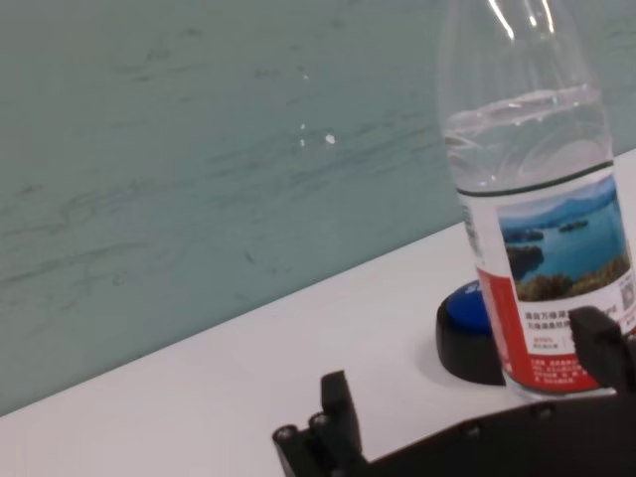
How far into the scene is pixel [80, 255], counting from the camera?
48.6 centimeters or so.
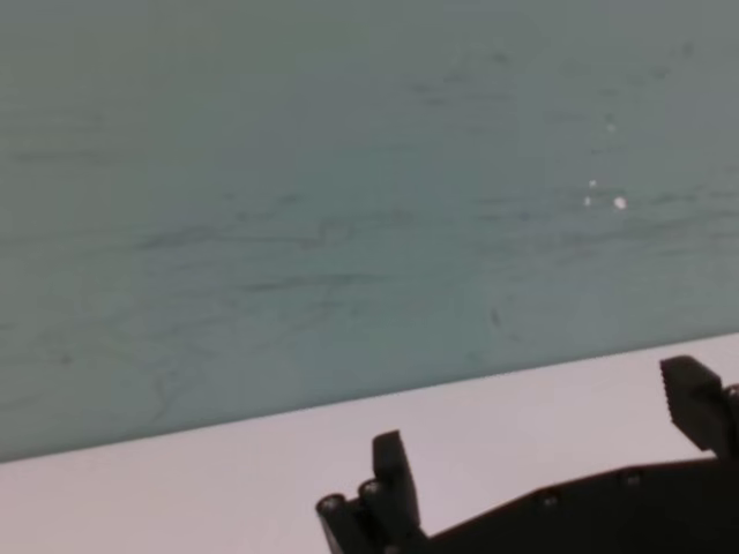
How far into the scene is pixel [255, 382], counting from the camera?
52.8 centimeters or so.
